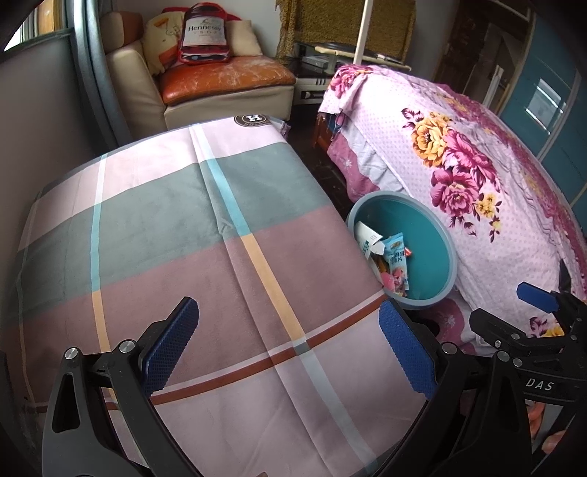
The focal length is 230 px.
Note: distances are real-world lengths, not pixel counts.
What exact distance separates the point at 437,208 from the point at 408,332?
19.22 inches

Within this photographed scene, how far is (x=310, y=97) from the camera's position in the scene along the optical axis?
126.5cm

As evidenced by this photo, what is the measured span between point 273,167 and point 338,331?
24.9 centimetres

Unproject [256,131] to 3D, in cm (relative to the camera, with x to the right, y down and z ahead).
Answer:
(-5.7, -20.1, 38.8)

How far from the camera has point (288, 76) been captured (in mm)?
887

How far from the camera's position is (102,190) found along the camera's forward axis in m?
0.282

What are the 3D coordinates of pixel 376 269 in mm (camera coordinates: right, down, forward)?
(169, 58, 403)

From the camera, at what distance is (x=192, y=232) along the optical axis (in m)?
0.259

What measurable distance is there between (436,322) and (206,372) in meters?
0.665

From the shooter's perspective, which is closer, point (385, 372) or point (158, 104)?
point (385, 372)

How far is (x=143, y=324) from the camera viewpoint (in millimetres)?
192

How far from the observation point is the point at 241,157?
1.123 ft

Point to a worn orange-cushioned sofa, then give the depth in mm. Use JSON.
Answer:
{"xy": [220, 84], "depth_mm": 783}

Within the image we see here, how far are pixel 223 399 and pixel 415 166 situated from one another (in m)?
0.584

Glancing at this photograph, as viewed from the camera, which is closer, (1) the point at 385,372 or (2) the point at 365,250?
(1) the point at 385,372

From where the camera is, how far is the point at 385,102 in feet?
1.576

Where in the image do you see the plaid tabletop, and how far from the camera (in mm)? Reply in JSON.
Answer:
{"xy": [176, 235], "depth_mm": 255}

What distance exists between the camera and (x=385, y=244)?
0.442 m

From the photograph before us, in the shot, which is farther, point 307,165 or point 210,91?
point 307,165
